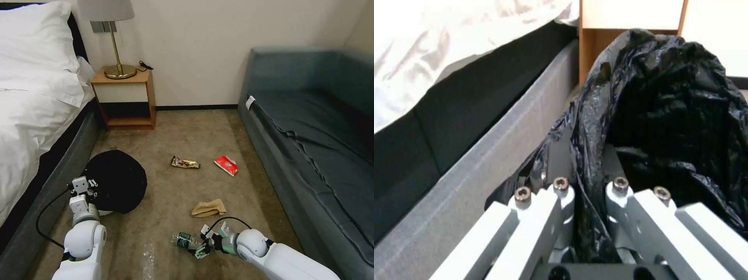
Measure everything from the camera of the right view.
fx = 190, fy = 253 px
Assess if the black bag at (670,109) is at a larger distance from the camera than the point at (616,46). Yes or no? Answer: Yes.
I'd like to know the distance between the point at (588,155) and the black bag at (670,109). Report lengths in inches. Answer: 4.5 inches.
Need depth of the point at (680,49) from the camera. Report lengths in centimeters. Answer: 15.7 centimeters.
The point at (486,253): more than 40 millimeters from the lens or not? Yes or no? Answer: Yes.
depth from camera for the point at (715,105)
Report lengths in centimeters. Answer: 16.9 centimeters.
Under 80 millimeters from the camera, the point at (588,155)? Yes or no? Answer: No.
